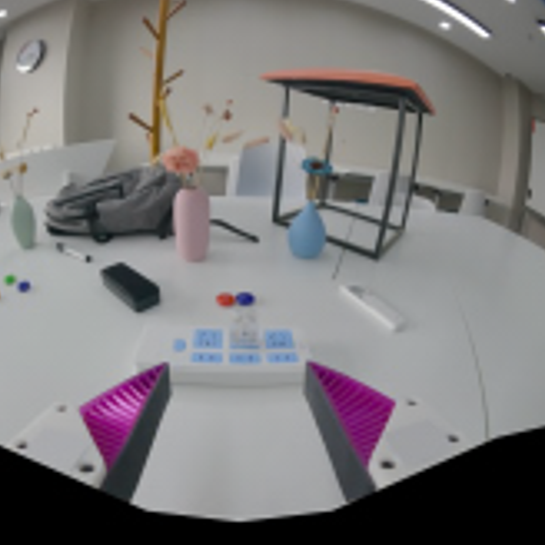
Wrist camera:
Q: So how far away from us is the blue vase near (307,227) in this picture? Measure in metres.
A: Roughly 0.642 metres
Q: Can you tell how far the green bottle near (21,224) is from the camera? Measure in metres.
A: Roughly 0.532 metres
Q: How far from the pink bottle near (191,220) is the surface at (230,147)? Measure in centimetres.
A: Roughly 235.7 centimetres
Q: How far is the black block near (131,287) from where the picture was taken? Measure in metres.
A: Roughly 0.438 metres
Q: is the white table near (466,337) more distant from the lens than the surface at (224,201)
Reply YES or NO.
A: NO
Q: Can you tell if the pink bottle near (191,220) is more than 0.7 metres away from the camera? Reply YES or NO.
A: NO
